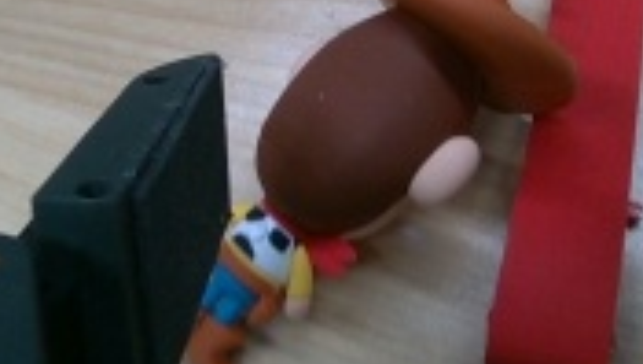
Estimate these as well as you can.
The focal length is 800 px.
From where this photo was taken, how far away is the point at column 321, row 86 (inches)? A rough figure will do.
About 4 in.
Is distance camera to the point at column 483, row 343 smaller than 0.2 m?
yes
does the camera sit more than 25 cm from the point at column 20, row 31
no
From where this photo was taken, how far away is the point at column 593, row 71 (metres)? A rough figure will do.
The depth is 0.13 m.
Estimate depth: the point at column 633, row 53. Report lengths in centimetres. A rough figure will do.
It's about 13 cm away.
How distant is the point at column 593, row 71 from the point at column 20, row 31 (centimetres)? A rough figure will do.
roughly 11 cm
